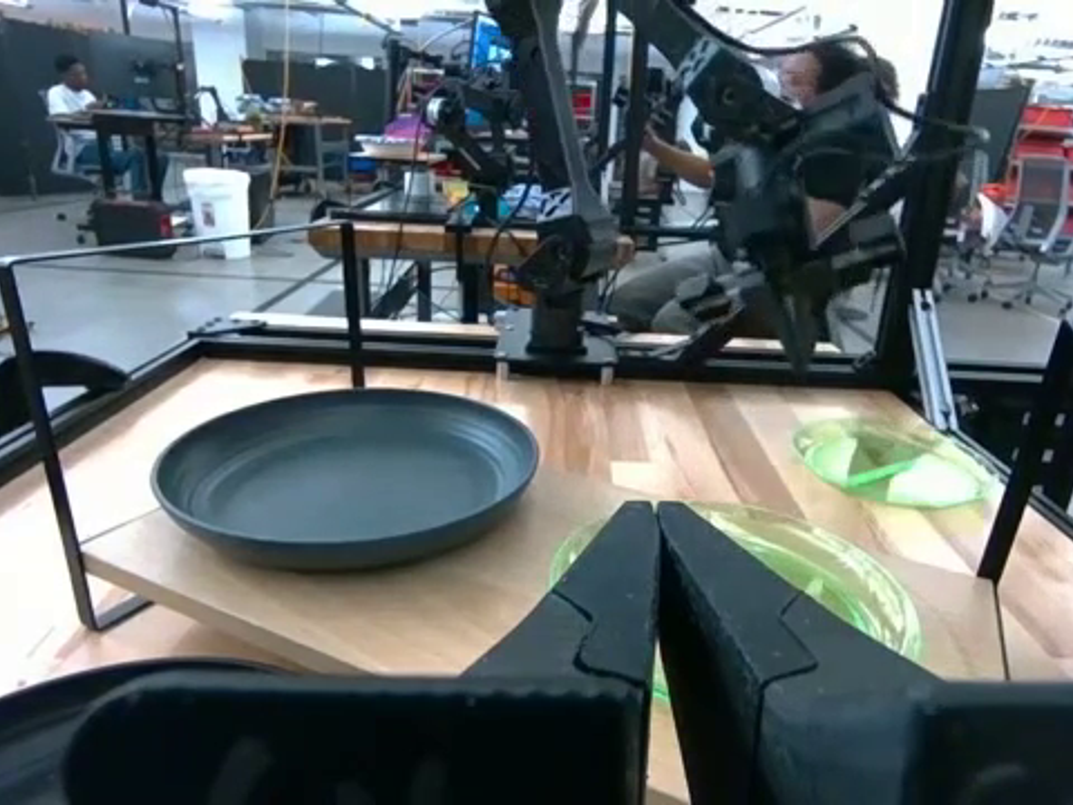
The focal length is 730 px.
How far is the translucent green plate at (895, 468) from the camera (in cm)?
59.2
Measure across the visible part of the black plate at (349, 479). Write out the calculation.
Actual size: about 18.7 cm
Edge pixels: (153, 479), (530, 479)
Apparent size = 530 - 153 = 377 px
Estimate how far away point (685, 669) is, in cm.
8.2
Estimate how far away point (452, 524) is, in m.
0.342
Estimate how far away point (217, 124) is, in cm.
443.5
